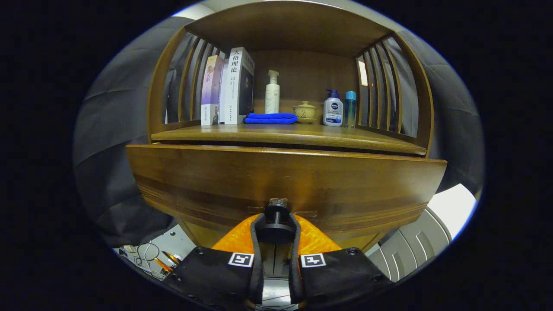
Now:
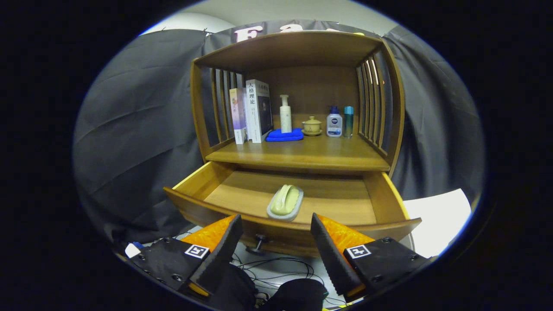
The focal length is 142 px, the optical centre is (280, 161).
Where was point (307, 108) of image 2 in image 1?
[298, 95]
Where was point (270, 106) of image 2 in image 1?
[253, 88]
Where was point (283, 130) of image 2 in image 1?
[268, 112]
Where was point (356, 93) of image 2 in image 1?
[355, 84]
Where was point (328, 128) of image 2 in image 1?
[326, 115]
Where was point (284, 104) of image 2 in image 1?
[272, 82]
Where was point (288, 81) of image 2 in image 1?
[279, 64]
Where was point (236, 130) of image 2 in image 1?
[205, 106]
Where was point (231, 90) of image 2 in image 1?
[210, 58]
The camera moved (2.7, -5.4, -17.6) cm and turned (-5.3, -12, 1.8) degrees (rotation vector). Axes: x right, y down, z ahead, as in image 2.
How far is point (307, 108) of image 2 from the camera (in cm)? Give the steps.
Match in image 1: (298, 95)
Lens distortion: too large to triangulate
Depth: about 58.9 cm
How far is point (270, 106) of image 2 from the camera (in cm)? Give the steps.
Match in image 1: (253, 88)
Lens distortion: too large to triangulate
Depth: about 59.4 cm
